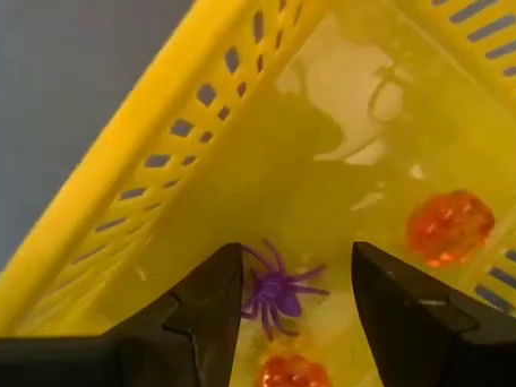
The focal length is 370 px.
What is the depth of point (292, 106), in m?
0.100
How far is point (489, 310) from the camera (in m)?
0.065
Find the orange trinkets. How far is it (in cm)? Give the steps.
Pixel: (448, 228)
Edge pixels: (420, 256), (477, 198)
Size in pixels = sqrt((477 - 420)^2 + (256 - 198)^2) = 81 px
Actual size: about 2.3 cm
Distance from the camera = focal length * actual size / size in pixels = 370 * 2.3 / 81 = 10.5 cm
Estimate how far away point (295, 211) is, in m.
0.106
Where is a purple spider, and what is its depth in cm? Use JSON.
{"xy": [276, 287], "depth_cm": 11.0}
